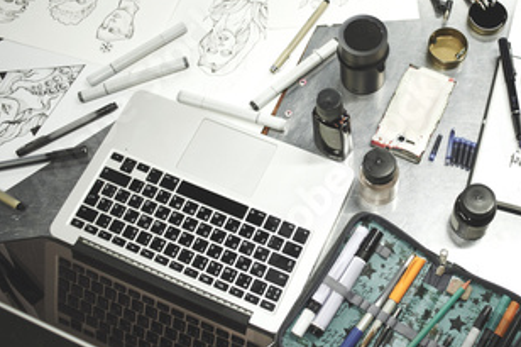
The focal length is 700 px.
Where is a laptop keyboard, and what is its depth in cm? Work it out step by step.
Location: (193, 231)
Opposite edges: (90, 190), (291, 271)
Span in the image = √((291 - 90)² + (271 - 190)²) = 217 px
Physical span ≈ 25.5 cm
Distance = focal length · physical span / span in the image = 700 · 25.5 / 217 = 82.3 cm
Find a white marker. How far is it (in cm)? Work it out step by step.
Location: (132, 80)
Opposite edges: (78, 97), (188, 61)
Span in the image = √((188 - 78)² + (97 - 61)²) = 116 px
Physical span ≈ 14.8 cm
Distance = focal length · physical span / span in the image = 700 · 14.8 / 116 = 89.3 cm
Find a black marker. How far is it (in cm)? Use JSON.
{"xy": [32, 159], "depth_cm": 87.3}
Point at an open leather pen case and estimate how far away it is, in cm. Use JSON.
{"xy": [406, 335], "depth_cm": 78.0}
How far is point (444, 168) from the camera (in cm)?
88.0
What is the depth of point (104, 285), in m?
0.823
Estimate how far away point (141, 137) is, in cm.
87.7
